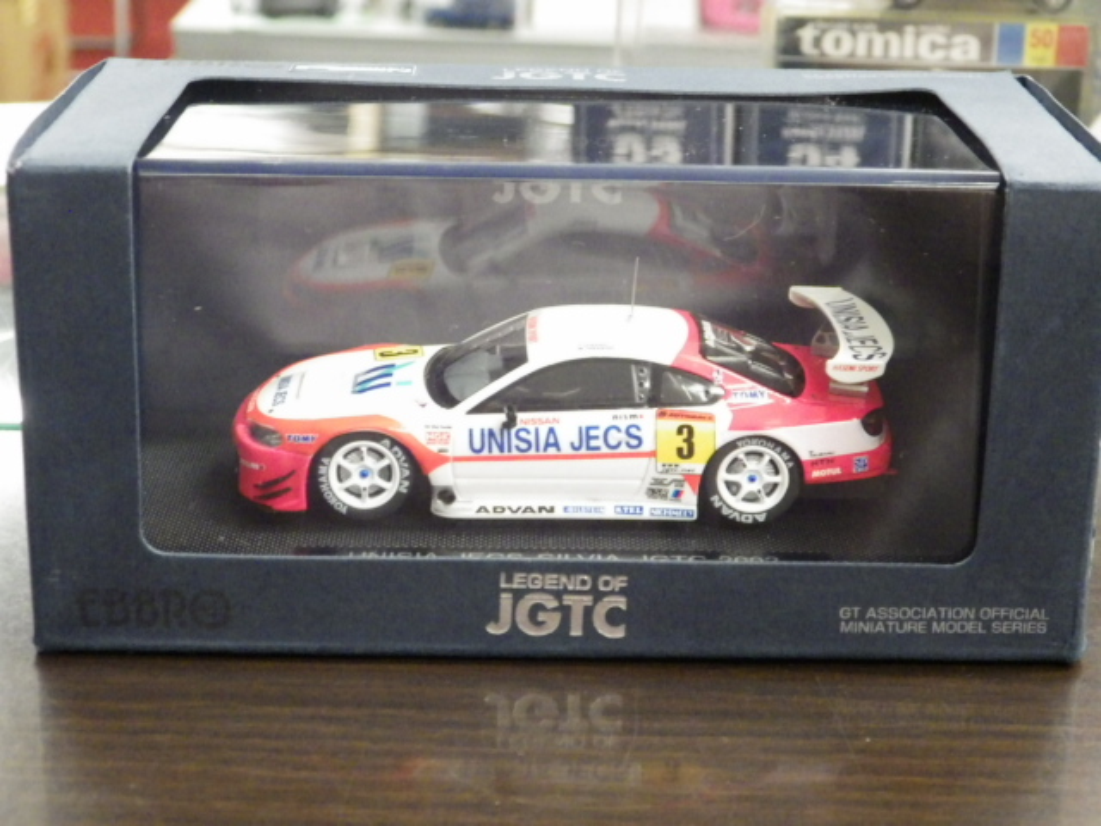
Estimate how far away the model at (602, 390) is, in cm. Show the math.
Edges: (235, 449), (881, 394)
True span ≈ 10.3 cm
Span in pixels = √((881 − 235)² + (449 − 394)²) = 648 px
Focal length ≈ 2260 px
Distance = focal length × true span / span in pixels = 2260 × 10.3 / 648 = 35.9 cm
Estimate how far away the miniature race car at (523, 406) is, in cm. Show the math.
Edges: (237, 451), (883, 398)
True span ≈ 10.3 cm
Span in pixels = √((883 − 237)² + (451 − 398)²) = 648 px
Distance = focal length × true span / span in pixels = 2260 × 10.3 / 648 = 35.9 cm
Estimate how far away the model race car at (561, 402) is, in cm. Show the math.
Edges: (237, 448), (881, 394)
True span ≈ 10.3 cm
Span in pixels = √((881 − 237)² + (448 − 394)²) = 646 px
Distance = focal length × true span / span in pixels = 2260 × 10.3 / 646 = 36.0 cm
